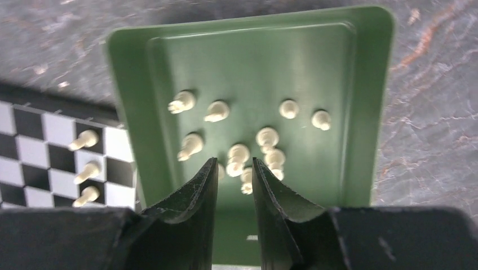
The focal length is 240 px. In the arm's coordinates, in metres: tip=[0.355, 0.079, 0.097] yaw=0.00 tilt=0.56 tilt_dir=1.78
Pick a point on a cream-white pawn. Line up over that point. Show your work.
Cream-white pawn: at (193, 143)
Spot straight below the gripper: (246, 124)
Gap right in the picture ≈ -0.050 m
Gap up in the picture ≈ -0.017 m
Picture right, in the arm's axes = (cos(yaw), sin(yaw)) = (cos(0.00), sin(0.00)) = (1.000, 0.000)
Picture up, in the arm's axes = (-sin(yaw), cos(yaw)) = (0.000, 1.000)
Move = gap right × picture right + gap up × picture up = -0.050 × (1.000, 0.000) + (-0.017) × (0.000, 1.000) = (-0.050, -0.017) m
Target = tip + move = (0.355, 0.079) + (-0.050, -0.017) = (0.305, 0.062) m
Length of the move = √((-0.050)² + (-0.017)²) = 0.053 m
Lined up already (within 0.02 m)? 0.053 ≥ 0.02, so no
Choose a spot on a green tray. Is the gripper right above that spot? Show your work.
Green tray: at (308, 56)
Spot straight below the gripper: (246, 124)
Gap right in the picture ≈ 0.051 m
Gap up in the picture ≈ 0.062 m
Picture right, in the arm's axes = (cos(yaw), sin(yaw)) = (cos(0.00), sin(0.00)) = (1.000, 0.000)
Picture up, in the arm's axes = (-sin(yaw), cos(yaw)) = (0.000, 1.000)
Move = gap right × picture right + gap up × picture up = 0.051 × (1.000, 0.000) + 0.062 × (0.000, 1.000) = (0.051, 0.062) m
Target = tip + move = (0.355, 0.079) + (0.051, 0.062) = (0.406, 0.141) m
Length of the move = √(0.051² + 0.062²) = 0.080 m
Lined up (within 0.02 m)? 0.080 ≥ 0.02, so no
